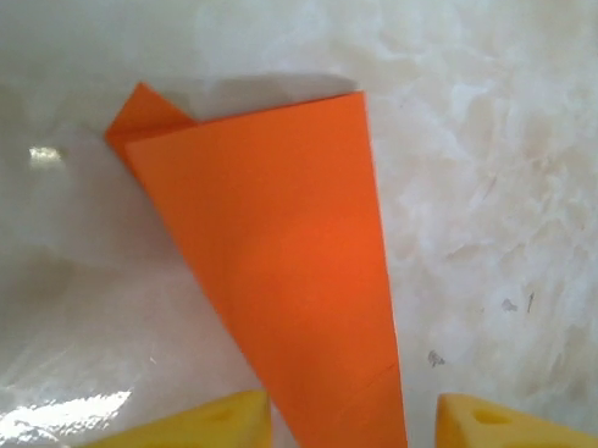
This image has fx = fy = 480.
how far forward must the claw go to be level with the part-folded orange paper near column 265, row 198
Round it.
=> about 2 in
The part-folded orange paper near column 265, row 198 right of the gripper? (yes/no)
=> no
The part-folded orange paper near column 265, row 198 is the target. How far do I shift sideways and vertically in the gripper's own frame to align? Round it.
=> 1 in to the left, 1 in up
